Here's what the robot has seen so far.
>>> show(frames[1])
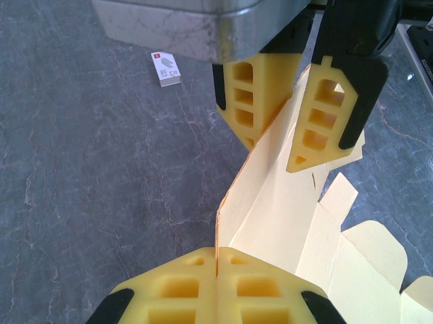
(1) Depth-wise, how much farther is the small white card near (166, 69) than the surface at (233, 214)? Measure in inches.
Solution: 10.7
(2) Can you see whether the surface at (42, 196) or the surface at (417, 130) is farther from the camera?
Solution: surface at (417, 130)
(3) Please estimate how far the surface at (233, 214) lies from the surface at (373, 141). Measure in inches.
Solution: 13.2
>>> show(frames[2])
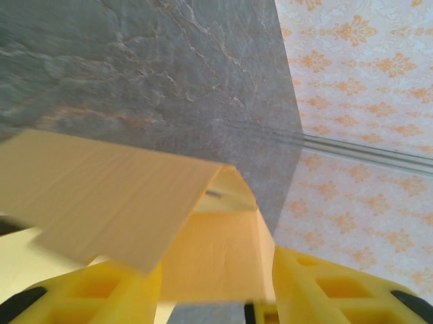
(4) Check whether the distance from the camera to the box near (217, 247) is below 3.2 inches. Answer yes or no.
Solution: no
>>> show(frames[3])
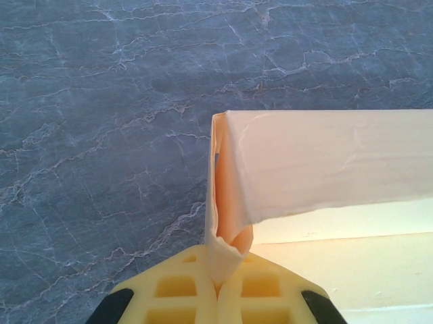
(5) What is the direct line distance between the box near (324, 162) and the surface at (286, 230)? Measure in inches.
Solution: 3.2
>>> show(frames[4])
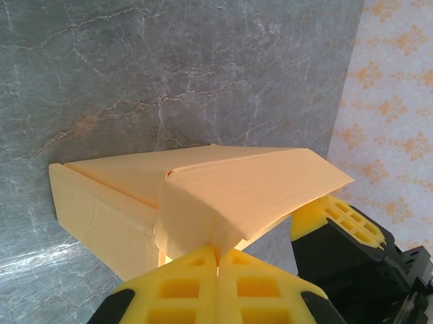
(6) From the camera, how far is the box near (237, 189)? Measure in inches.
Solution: 4.4
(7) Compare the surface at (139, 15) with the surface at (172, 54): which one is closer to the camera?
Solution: surface at (139, 15)
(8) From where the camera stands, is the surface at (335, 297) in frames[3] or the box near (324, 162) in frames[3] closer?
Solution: box near (324, 162) in frames[3]
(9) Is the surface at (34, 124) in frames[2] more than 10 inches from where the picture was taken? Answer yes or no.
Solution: no
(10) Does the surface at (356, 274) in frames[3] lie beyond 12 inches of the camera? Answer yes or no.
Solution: no
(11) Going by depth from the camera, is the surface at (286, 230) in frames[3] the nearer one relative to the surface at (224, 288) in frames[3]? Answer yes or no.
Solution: no
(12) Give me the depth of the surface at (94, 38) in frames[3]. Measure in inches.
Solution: 7.5
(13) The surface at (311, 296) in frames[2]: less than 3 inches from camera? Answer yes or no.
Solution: yes
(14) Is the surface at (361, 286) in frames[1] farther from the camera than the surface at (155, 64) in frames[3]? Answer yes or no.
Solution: yes
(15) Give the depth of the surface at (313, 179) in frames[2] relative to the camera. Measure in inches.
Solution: 29.4
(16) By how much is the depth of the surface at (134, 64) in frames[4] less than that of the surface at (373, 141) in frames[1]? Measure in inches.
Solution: 7.1
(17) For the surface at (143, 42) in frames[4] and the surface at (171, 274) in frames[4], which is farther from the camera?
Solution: surface at (143, 42) in frames[4]
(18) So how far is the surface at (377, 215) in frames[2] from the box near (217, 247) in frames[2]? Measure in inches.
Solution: 27.5
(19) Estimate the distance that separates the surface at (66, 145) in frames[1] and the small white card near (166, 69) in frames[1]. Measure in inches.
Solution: 6.7
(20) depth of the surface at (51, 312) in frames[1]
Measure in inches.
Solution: 10.2
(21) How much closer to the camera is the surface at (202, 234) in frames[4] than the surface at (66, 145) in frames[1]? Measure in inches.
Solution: 9.5
